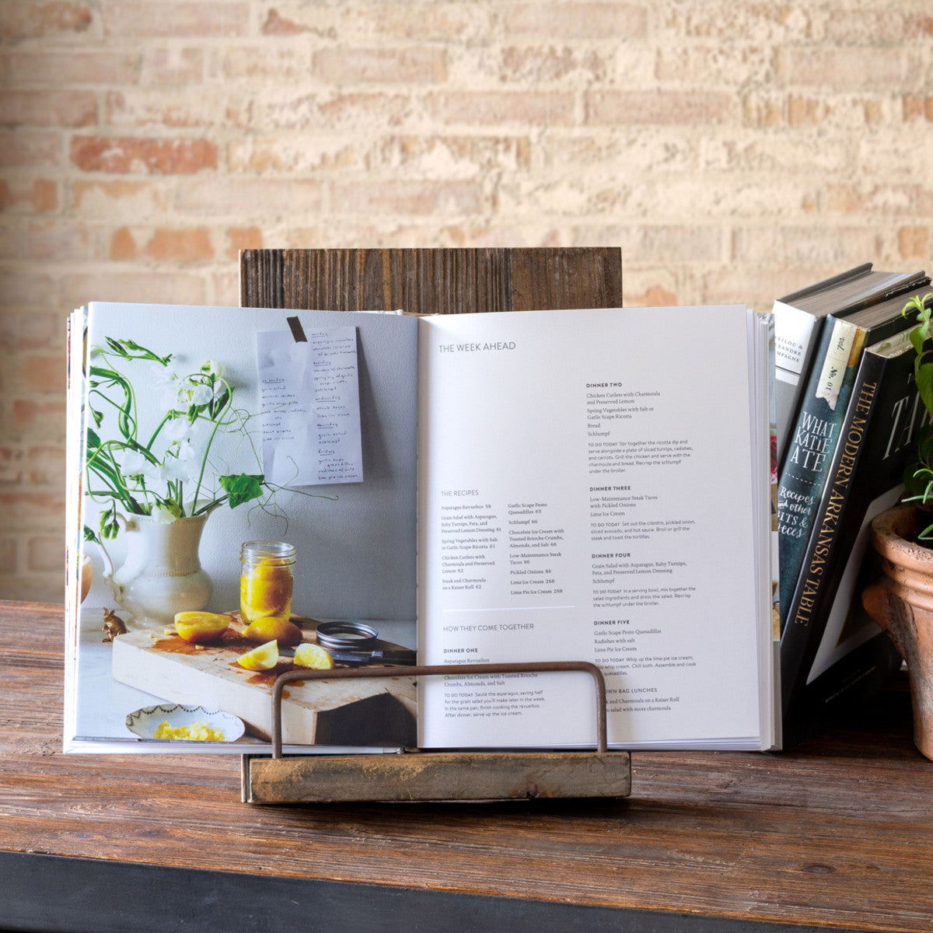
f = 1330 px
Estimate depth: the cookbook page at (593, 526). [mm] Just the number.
750

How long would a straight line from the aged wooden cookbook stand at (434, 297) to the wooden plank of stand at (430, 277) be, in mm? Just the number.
12

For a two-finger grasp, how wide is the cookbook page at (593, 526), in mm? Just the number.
194

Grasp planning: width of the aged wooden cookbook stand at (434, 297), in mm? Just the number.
229

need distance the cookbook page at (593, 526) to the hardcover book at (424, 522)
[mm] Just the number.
96

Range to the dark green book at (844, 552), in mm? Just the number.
802

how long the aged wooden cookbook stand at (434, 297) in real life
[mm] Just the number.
331

